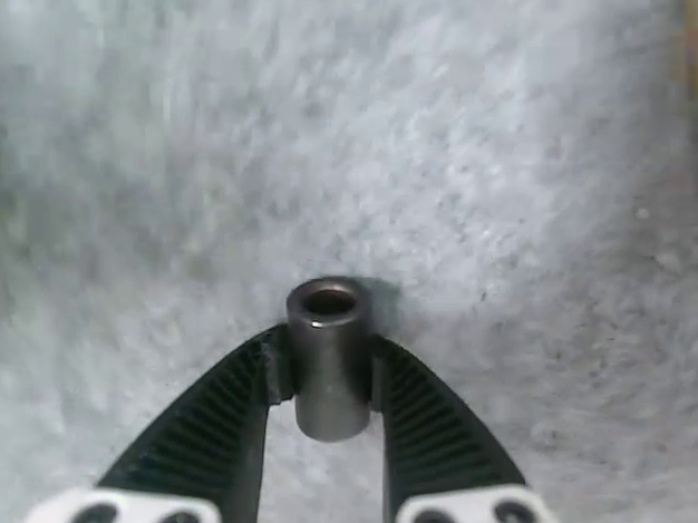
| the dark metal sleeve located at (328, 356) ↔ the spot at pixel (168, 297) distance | 4.2 centimeters |
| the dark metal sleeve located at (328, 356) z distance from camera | 10.7 centimeters |
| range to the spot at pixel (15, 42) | 9.6 centimeters |
